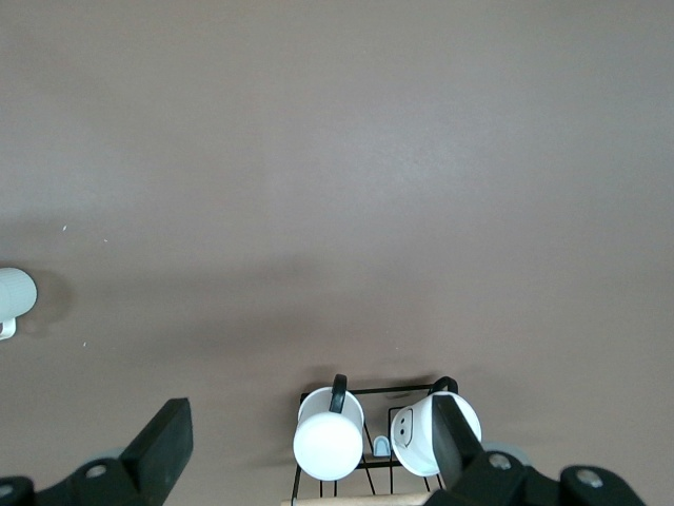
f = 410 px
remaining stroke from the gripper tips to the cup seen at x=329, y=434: 316 millimeters
